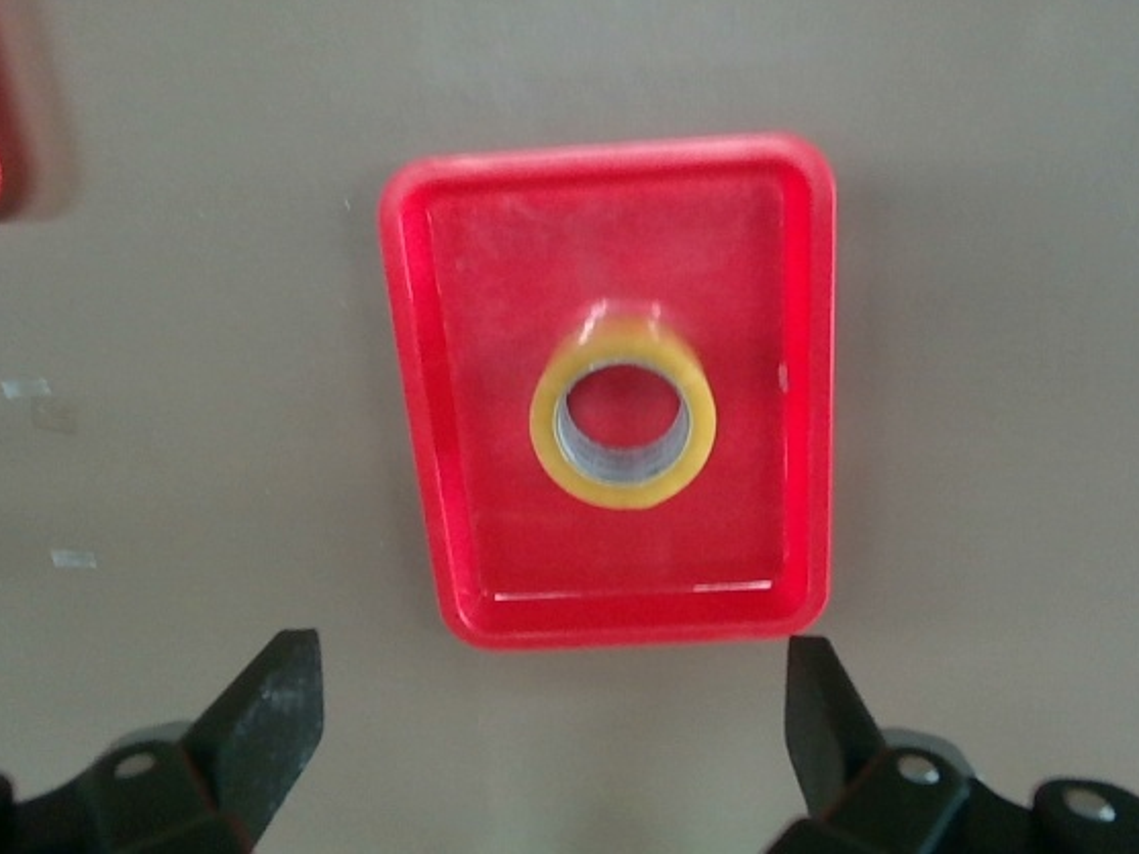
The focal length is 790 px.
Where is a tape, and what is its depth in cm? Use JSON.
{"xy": [622, 491], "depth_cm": 49.1}
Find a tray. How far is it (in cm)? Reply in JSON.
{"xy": [753, 282], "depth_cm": 49.9}
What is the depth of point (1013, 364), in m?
0.512
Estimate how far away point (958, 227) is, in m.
0.486
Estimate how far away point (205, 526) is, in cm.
56.1
